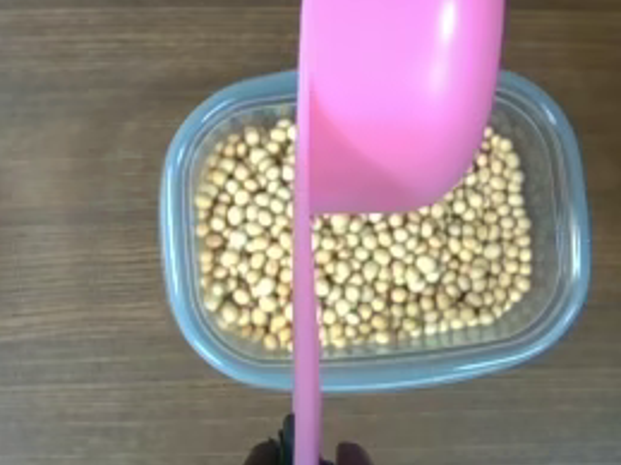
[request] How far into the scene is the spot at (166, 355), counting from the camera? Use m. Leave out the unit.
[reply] 0.36
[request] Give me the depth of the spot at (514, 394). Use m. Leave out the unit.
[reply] 0.37
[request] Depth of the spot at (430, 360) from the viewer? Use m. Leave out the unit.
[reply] 0.30
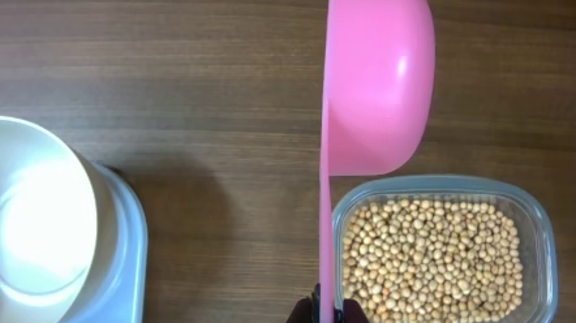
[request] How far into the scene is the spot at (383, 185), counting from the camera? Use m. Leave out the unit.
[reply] 0.30
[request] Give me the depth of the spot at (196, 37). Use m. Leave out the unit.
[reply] 0.43
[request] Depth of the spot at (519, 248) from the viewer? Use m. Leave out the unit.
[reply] 0.31
